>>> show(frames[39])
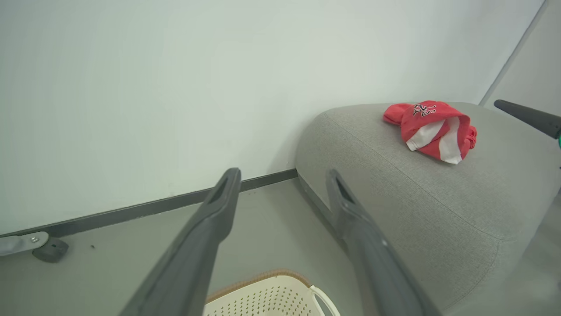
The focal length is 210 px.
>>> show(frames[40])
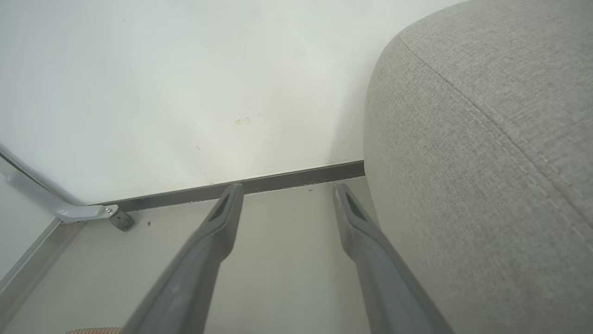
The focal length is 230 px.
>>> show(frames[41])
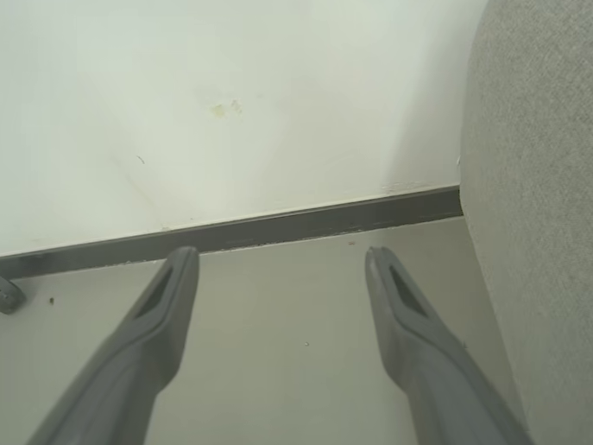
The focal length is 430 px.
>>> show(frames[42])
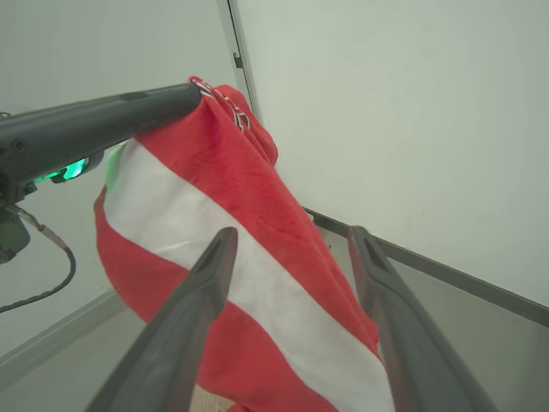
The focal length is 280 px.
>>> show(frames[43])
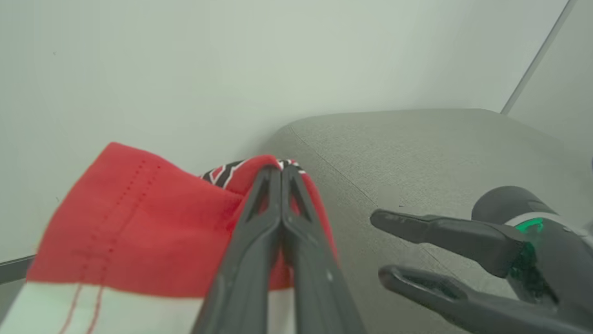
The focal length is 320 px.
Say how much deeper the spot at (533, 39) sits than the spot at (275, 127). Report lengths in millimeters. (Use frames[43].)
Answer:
around 642 millimeters
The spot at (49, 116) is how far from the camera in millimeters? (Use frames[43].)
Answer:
around 425 millimeters
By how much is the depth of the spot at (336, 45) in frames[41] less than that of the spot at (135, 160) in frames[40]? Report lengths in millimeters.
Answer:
142 millimeters
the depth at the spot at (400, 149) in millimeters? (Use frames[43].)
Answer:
around 671 millimeters
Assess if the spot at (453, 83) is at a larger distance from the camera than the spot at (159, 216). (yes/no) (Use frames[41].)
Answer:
no
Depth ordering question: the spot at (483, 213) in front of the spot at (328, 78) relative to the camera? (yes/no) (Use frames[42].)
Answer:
yes
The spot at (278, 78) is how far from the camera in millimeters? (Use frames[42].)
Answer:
around 754 millimeters
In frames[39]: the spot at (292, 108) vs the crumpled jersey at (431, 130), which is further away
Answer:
the spot at (292, 108)
